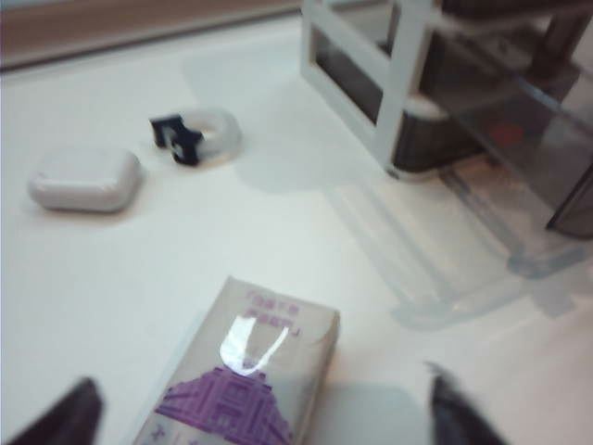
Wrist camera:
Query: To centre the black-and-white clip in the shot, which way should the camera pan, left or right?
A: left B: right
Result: A
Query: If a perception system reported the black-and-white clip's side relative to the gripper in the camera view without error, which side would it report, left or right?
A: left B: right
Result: A
